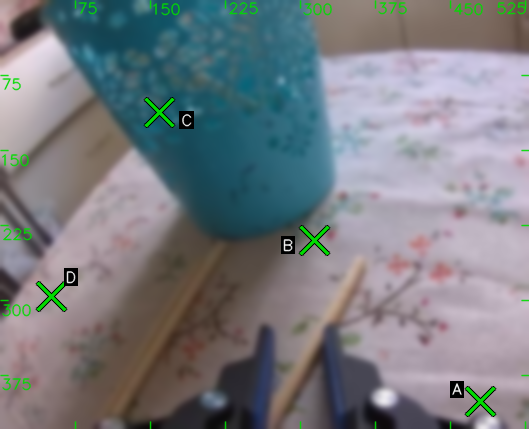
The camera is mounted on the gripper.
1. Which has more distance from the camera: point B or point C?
That's point B.
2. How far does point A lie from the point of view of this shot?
It's roughly 80 millimetres from the lens.
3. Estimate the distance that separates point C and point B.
It comes to 97 millimetres.
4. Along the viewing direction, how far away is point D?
218 millimetres from the camera.
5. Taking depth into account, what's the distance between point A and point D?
Best guess: 278 millimetres.
